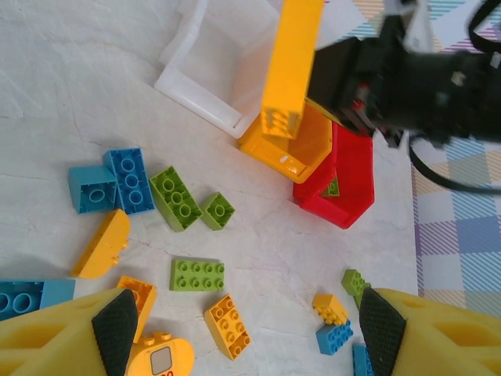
Which edge of the photo, left or right, is the blue brick at column 126, row 164 farther from? Return JSON.
Answer: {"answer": "right"}
Would the green square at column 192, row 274 have to move leftward in the image to sit directly above or below the blue lego at column 92, row 183? Return JSON.
Answer: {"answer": "yes"}
Which is safer from a crop that removes the bottom part of the photo, the green square or the blue brick at column 126, row 164? Return JSON.
Answer: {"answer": "the blue brick"}
If a plate must go to the right of both the blue lego at column 92, row 183 and the green square in the image, which one must it go beside, the blue lego at column 92, row 183 or the green square? Return JSON.
Answer: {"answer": "the green square"}
Ranking the objects by how close they appear to the image's bottom edge, closest first, does the blue brick at column 126, row 164 rank above the green square? Return JSON.
Answer: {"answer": "no"}
